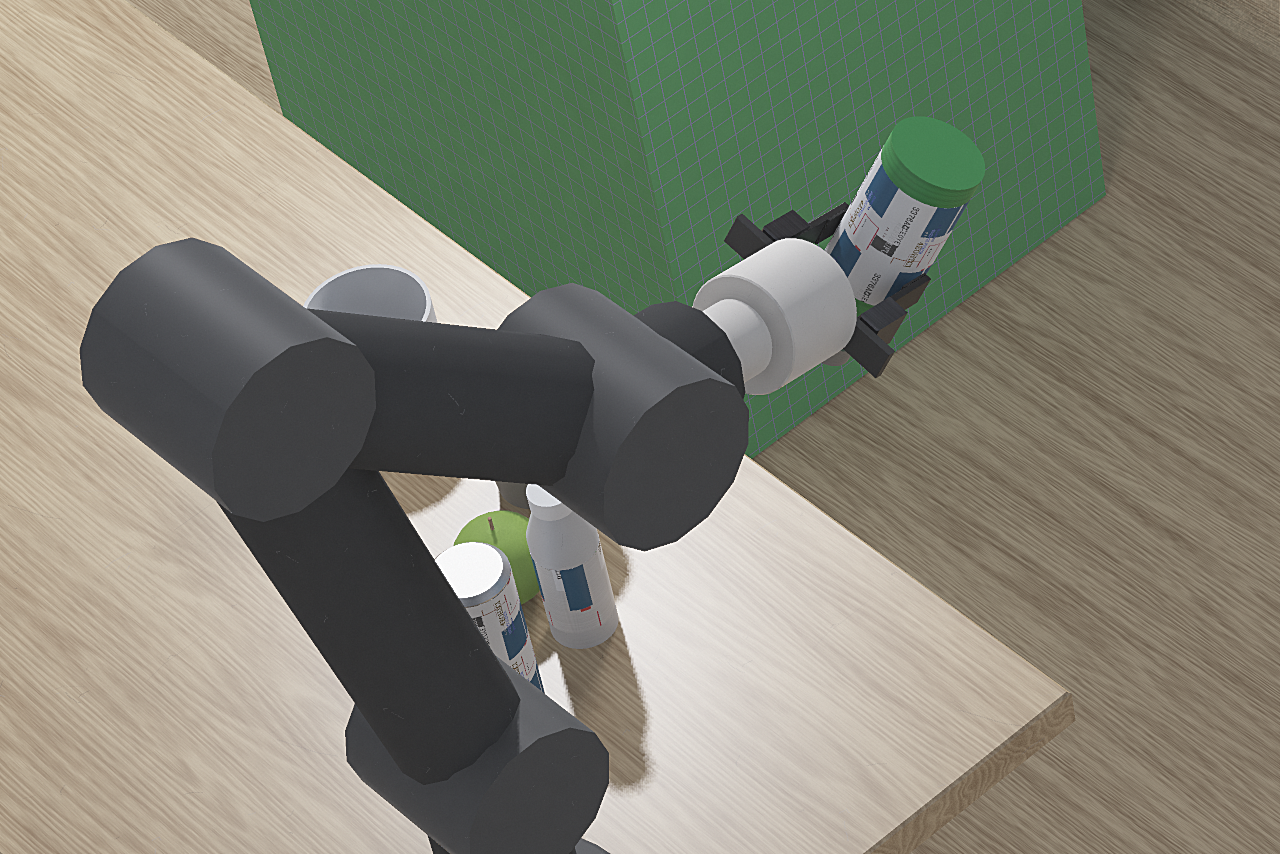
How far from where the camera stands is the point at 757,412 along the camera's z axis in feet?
13.44

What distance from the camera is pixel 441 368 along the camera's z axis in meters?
2.40

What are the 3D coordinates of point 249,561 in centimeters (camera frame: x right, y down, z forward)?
(-25.6, 8.8, 305.0)

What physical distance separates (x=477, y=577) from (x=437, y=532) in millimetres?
222

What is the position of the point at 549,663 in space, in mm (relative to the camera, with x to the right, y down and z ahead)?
(-57, 150, 2945)

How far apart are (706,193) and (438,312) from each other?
754 mm

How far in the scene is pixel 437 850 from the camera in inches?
105.53

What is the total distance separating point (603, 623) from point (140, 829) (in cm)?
31.8

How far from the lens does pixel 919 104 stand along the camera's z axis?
403.5cm

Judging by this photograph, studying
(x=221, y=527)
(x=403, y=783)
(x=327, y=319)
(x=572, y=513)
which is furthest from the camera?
(x=221, y=527)

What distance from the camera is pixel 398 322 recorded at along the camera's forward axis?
7.888 ft

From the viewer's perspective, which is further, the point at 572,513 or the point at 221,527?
the point at 221,527

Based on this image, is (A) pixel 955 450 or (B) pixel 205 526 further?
(A) pixel 955 450

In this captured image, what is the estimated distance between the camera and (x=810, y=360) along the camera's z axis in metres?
2.59

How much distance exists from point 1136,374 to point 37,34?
1.14 m

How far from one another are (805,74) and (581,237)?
0.26 m

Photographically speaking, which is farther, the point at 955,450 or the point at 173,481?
the point at 955,450

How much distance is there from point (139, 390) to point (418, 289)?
777 mm

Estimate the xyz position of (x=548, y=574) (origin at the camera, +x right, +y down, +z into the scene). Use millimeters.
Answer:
(-57, 92, 2902)

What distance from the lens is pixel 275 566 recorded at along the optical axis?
243.5 centimetres

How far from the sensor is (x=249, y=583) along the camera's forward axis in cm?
303.6

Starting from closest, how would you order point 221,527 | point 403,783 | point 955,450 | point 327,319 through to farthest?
point 327,319
point 403,783
point 221,527
point 955,450

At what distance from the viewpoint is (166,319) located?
2328 millimetres
